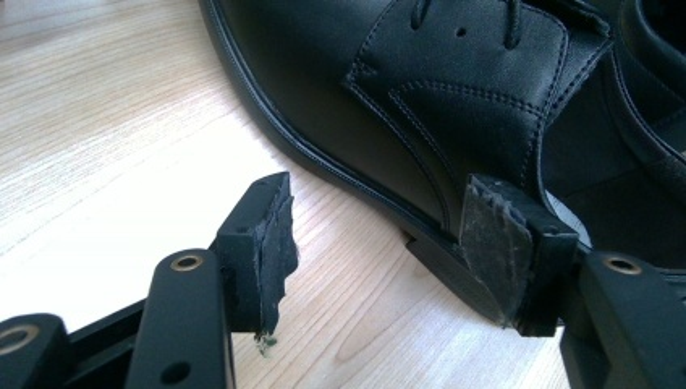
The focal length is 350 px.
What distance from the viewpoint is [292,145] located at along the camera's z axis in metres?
0.172

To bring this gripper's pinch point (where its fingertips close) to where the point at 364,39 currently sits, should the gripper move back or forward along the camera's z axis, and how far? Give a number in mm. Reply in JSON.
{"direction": "forward", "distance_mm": 23}

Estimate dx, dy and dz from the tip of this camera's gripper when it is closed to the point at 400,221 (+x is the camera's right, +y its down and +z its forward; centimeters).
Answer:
(1.8, 1.1, 5.8)

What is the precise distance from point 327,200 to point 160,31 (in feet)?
0.405

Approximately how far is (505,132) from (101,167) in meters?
0.165

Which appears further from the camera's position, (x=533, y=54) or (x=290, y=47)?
(x=290, y=47)

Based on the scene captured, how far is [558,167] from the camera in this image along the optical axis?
0.178 meters

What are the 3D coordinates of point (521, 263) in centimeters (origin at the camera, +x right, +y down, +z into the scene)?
(3.9, 1.5, 7.6)

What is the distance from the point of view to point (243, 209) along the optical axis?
0.080 metres

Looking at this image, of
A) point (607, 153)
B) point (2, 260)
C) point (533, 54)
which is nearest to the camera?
point (533, 54)

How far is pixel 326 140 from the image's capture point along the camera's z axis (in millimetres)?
163

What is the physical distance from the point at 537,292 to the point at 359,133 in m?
0.094

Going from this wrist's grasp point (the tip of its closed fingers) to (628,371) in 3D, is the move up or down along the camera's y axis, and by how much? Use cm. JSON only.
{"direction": "down", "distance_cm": 2.2}

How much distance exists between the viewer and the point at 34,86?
155 mm

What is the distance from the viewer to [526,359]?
0.627 ft

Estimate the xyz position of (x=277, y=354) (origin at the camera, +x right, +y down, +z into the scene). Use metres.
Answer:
(-0.029, 0.070, 0.154)

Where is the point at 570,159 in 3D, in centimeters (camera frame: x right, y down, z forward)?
(11.3, -1.7, 17.3)

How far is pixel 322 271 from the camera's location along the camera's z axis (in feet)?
0.559

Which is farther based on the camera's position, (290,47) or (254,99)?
(254,99)

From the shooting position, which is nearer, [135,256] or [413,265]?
[135,256]

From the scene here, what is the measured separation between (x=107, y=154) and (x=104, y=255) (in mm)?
45

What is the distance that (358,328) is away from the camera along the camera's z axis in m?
0.168

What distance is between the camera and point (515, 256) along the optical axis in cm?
7.8

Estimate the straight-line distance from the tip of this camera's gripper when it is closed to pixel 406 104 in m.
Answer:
0.042

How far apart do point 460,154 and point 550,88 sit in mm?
34

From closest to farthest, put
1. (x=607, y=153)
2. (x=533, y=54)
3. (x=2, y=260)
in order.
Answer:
(x=533, y=54) < (x=2, y=260) < (x=607, y=153)
